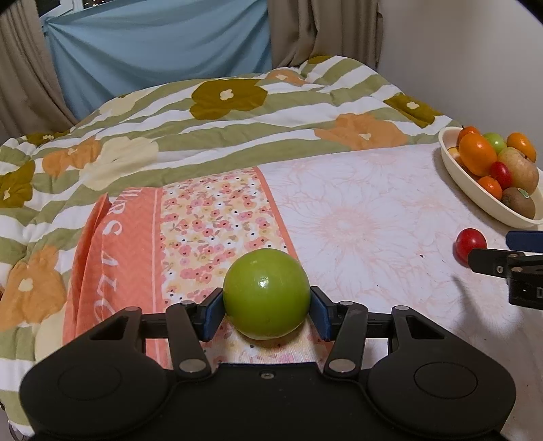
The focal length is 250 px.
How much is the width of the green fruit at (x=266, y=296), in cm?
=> around 4.7 centimeters
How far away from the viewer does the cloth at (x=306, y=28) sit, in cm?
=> around 84.8 centimeters
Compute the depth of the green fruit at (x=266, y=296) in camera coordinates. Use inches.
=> around 4.8 inches
